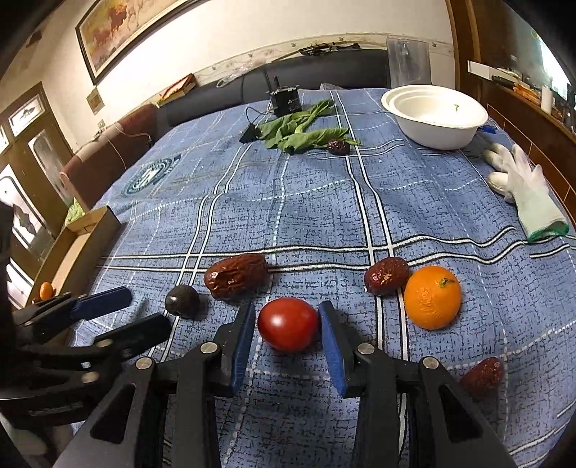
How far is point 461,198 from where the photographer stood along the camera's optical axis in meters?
0.148

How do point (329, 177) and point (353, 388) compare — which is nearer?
point (353, 388)

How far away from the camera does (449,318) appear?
0.088m

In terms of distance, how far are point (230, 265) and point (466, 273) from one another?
15.4 centimetres

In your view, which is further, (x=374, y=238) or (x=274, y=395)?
(x=374, y=238)

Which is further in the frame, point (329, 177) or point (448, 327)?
point (329, 177)

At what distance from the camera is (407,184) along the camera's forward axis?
0.572 feet

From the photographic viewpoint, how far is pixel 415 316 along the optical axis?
98mm

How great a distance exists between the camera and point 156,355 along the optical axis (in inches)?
5.10

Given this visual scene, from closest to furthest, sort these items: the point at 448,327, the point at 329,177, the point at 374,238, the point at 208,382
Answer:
the point at 208,382 < the point at 448,327 < the point at 374,238 < the point at 329,177

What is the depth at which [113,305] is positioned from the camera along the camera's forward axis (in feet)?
0.451

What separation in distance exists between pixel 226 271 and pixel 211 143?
1.150ft

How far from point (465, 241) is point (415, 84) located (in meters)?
0.309

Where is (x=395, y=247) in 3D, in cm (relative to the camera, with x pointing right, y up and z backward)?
(7.7, 0.1, -14.0)

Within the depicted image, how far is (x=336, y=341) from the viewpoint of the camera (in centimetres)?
8.3

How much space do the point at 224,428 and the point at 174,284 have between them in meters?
0.124

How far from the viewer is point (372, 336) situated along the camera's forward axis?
11.1 cm

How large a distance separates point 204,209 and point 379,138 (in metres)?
0.229

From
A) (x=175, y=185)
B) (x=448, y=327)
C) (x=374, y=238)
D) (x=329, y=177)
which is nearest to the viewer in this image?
(x=448, y=327)

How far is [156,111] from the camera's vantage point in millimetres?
1386

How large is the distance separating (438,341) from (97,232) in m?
0.385

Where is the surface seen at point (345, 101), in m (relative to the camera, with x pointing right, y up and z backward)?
(0.127, 0.309, -0.378)

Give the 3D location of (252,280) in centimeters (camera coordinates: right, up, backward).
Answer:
(-2.1, -2.0, -13.8)
